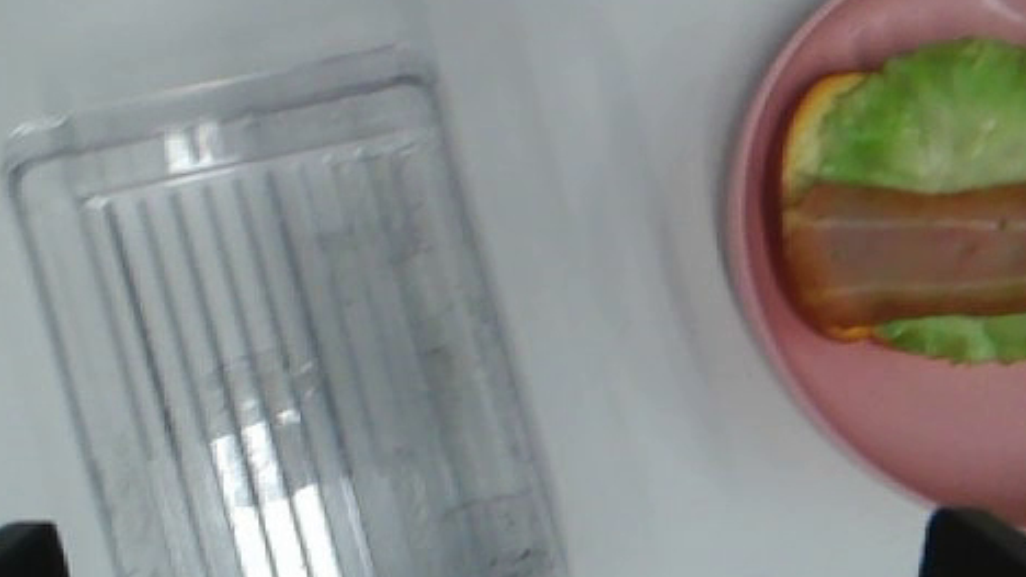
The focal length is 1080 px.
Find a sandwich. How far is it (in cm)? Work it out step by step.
Location: (972, 218)
Endpoints: (979, 38), (979, 360)
Size in pixels = 360 − 38 = 322 px
Real size ≈ 11.1 cm
Distance = focal length × real size ÷ size in pixels = 1080 × 11.1 ÷ 322 = 37.2 cm
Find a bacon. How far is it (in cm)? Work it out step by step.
Location: (875, 255)
Endpoints: (979, 189), (979, 314)
Size in pixels = 314 − 189 = 125 px
Real size ≈ 4.3 cm
Distance = focal length × real size ÷ size in pixels = 1080 × 4.3 ÷ 125 = 37.2 cm
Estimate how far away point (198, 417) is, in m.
0.374
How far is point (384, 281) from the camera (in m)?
0.382
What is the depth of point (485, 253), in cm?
38.6
